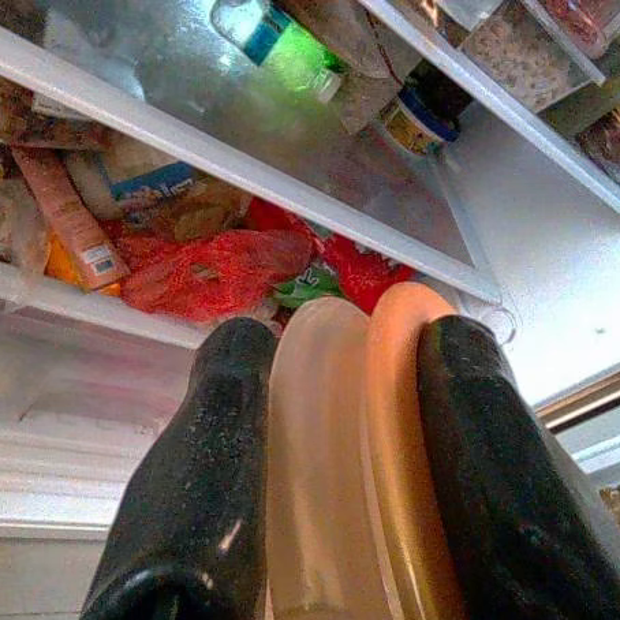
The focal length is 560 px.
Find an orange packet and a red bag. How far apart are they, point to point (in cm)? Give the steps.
Orange packet: at (93, 256), depth ~ 52.7 cm
Red bag: at (220, 276), depth ~ 56.5 cm
Difference in the image plane ~ 11.6 cm
Depth difference = 56.5 - 52.7 = 3.8 cm
Straight-line distance = sqrt(difference in the image plane**2 + depth difference**2) = sqrt(11.6**2 + 3.8**2) = 12.2 cm
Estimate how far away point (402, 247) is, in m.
0.550
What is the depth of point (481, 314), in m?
0.649
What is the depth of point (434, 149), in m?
0.731
